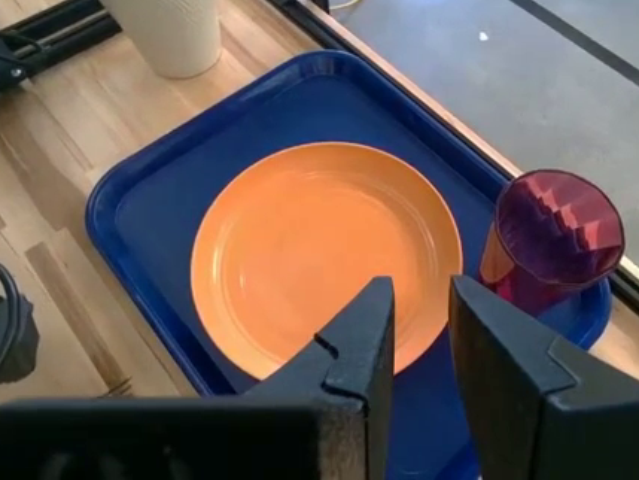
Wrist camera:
[INFO] lateral correction for the translucent dark-red plastic cup (millimetres; use signs: + is right): 108
[INFO] end effector to the translucent dark-red plastic cup axial (millimetres): 204
[INFO] the plate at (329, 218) horizontal side vs hand: left
